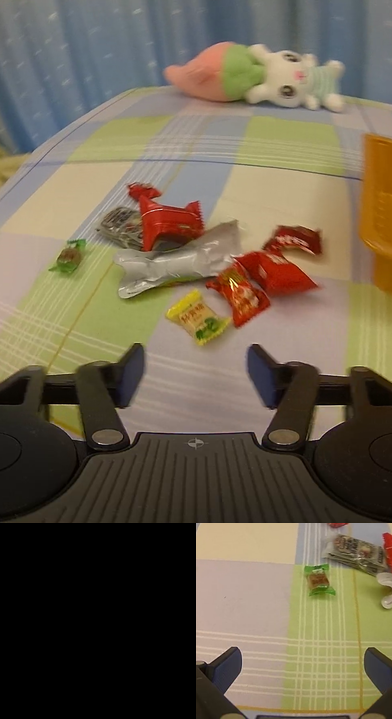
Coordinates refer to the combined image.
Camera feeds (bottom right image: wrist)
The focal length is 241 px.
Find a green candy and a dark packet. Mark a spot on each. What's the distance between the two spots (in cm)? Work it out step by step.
Green candy: at (318, 581), depth ≈ 27.5 cm
Dark packet: at (355, 550), depth ≈ 29.7 cm
Difference in the image plane ≈ 6.2 cm
Depth difference = 29.7 − 27.5 = 2.2 cm
Distance = √(difference in the image plane² + depth difference²) = √(6.2² + 2.2²) = 6.6 cm
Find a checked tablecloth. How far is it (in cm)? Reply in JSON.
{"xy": [245, 534], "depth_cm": 32.2}
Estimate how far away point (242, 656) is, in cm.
23.2
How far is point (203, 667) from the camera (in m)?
0.096
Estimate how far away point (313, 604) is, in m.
0.274
